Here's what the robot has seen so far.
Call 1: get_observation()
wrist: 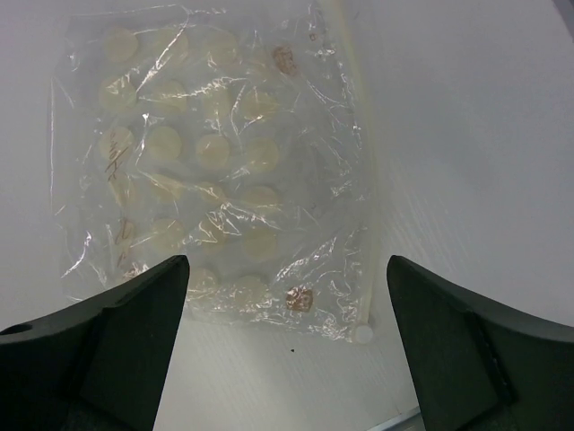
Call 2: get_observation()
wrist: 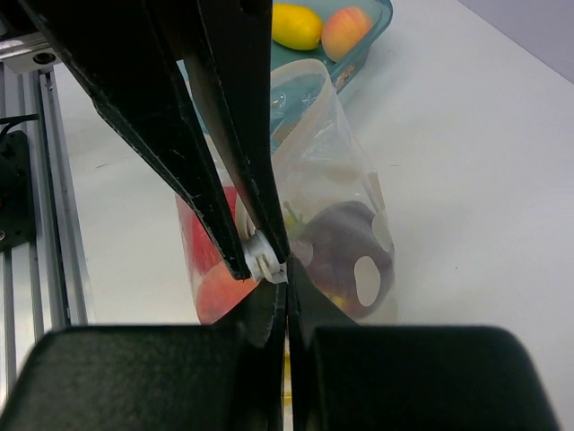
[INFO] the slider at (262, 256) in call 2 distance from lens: 116 millimetres.
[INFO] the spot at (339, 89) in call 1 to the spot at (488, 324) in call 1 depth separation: 205 millimetres.
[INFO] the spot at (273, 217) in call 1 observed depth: 289 millimetres.
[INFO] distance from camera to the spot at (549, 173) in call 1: 276 millimetres.
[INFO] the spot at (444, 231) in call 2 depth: 400 millimetres.
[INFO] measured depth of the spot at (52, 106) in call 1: 297 millimetres.
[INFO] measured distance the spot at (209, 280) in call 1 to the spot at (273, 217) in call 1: 76 millimetres.
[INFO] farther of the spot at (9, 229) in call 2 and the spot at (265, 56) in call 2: The spot at (9, 229) in call 2.
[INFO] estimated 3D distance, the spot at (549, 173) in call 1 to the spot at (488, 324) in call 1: 263 millimetres.
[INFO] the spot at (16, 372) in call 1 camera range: 57 millimetres.
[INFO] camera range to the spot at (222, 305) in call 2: 203 millimetres.
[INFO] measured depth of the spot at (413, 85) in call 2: 525 millimetres.
